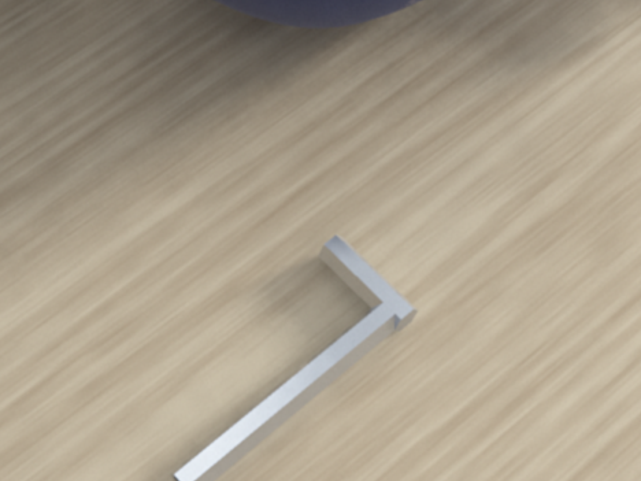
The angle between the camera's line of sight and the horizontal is 61°.
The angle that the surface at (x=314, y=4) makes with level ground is 65°.
